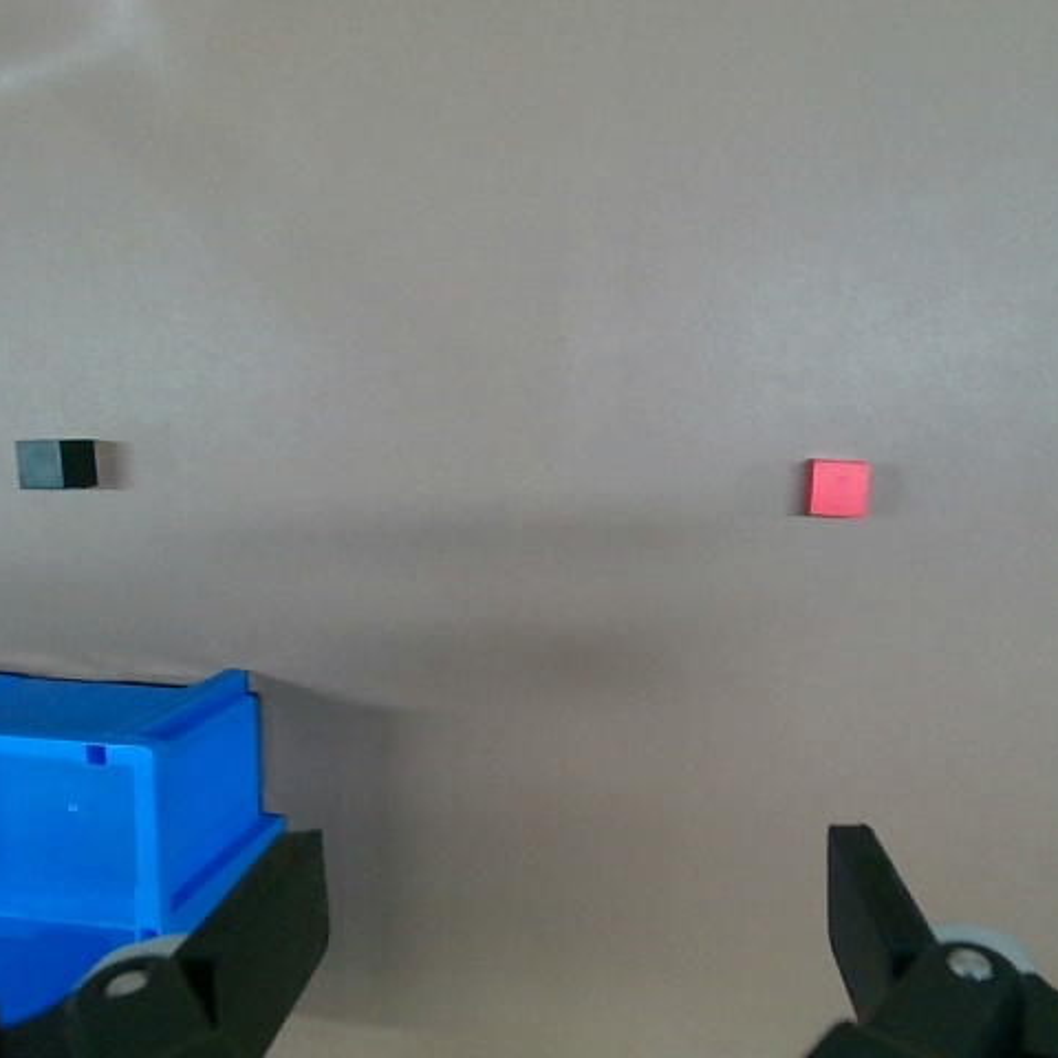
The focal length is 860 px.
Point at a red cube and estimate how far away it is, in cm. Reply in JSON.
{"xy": [836, 479], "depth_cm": 56.3}
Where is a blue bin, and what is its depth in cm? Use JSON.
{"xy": [91, 810], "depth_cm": 67.1}
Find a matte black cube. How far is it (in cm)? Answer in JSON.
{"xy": [51, 463], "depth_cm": 59.9}
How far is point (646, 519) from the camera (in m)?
0.60
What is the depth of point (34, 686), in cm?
64.5
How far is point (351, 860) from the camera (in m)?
0.66
